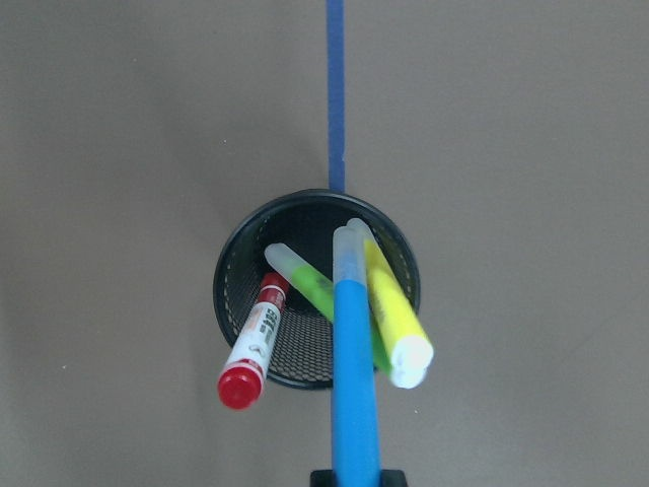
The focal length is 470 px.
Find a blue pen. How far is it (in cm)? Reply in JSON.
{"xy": [357, 462], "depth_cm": 13.0}
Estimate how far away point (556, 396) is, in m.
0.315
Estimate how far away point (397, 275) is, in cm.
22.7
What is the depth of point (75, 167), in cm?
28.4
